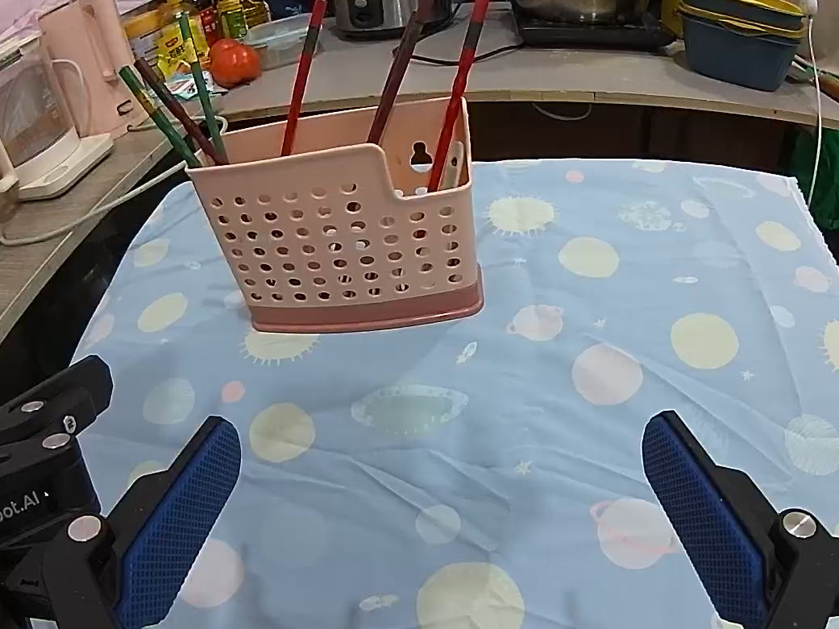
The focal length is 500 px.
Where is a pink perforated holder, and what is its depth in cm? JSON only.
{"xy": [334, 233], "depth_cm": 31.7}
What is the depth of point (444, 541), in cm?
24.3
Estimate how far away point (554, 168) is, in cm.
51.5
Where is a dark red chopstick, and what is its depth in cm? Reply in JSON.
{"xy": [481, 1], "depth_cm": 29.3}
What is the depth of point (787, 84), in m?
0.659
